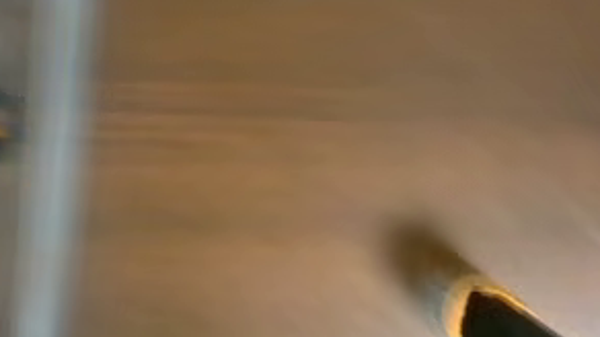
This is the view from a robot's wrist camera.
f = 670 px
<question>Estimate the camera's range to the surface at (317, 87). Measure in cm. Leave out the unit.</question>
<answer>40.2</answer>
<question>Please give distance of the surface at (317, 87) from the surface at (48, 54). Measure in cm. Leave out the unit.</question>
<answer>16.5</answer>
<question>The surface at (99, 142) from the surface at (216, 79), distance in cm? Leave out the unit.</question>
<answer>8.1</answer>
